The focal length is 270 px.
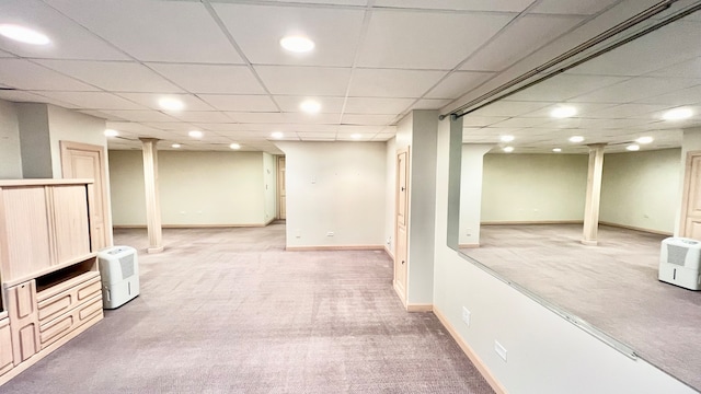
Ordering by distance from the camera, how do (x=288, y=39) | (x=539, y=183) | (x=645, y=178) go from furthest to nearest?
1. (x=539, y=183)
2. (x=645, y=178)
3. (x=288, y=39)

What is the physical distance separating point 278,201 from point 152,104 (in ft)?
26.2

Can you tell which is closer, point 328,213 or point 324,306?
point 324,306

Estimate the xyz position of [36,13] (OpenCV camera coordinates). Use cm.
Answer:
(-156, -91, 133)

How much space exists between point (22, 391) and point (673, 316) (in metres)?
5.10

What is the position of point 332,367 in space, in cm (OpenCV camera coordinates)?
(-16, 155, 243)

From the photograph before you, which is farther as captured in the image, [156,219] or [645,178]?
[156,219]

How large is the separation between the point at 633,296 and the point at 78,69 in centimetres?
517

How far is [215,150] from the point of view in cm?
862

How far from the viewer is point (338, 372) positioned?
7.75 feet

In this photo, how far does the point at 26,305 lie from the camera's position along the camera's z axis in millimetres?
2426

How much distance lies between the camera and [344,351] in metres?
2.65

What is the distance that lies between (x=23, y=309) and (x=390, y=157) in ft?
18.4

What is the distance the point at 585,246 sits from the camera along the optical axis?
16.4ft

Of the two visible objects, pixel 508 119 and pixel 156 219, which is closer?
pixel 508 119

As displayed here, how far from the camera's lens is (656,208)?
2.36m

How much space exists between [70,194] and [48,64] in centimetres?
161

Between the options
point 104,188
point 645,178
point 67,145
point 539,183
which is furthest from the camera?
point 539,183

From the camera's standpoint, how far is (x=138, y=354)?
2.61 meters

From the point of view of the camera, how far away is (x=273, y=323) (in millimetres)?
3197

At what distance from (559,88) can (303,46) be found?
2169 mm

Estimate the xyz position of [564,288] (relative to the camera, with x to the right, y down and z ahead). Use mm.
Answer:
(2496, 1066, 3109)

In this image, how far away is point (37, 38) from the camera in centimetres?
158
